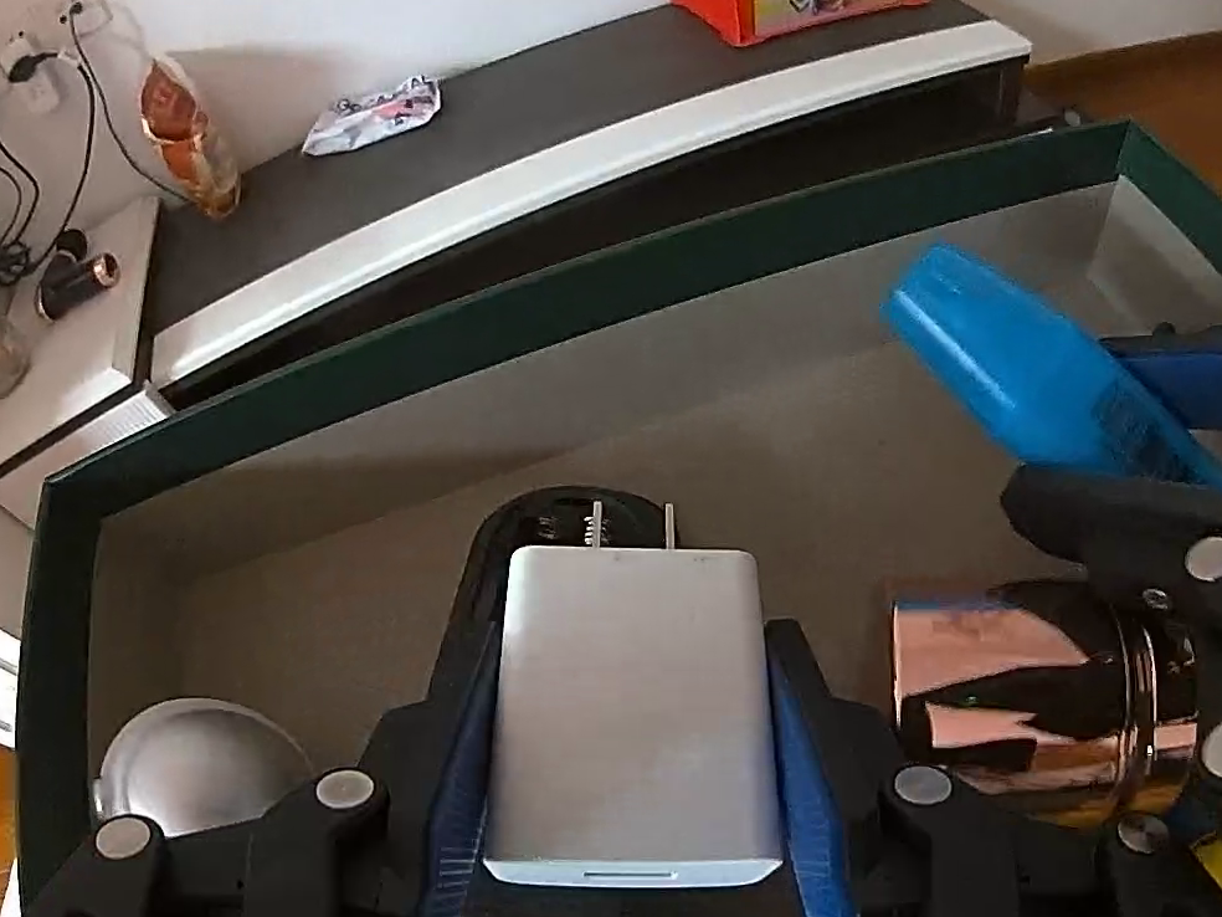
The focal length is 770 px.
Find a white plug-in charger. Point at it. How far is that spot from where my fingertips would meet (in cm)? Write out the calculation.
Where the fingertips would meet: at (622, 645), depth ~ 13.1 cm
White plug-in charger: at (636, 703), depth ~ 9.6 cm
Forward = object depth - fingertip depth = 9.6 - 13.1 = -3.5 cm
Right of the fingertips ~ 0.2 cm
Down from the fingertips ~ -0.1 cm
Straight-line distance = sqrt(forward**2 + right**2 + down**2) = sqrt((-3.5)**2 + 0.2**2 + (-0.1)**2) = 3.5 cm
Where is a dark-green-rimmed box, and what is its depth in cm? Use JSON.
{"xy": [443, 362], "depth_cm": 15.2}
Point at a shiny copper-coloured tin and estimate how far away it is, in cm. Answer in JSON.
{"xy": [1027, 703], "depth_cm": 9.4}
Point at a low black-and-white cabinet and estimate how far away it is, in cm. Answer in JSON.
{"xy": [592, 126], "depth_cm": 82.0}
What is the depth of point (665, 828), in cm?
8.5
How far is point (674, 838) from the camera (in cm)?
8.5
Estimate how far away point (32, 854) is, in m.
0.094
